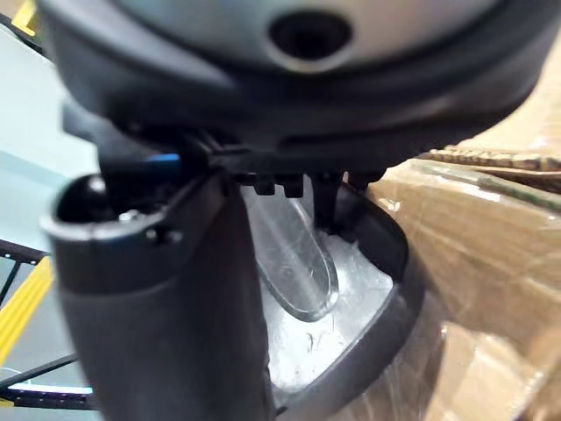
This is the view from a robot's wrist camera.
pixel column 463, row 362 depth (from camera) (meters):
0.117
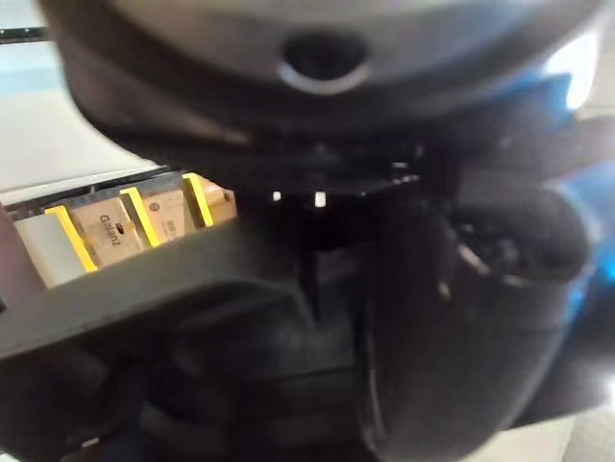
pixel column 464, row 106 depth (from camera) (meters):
0.048
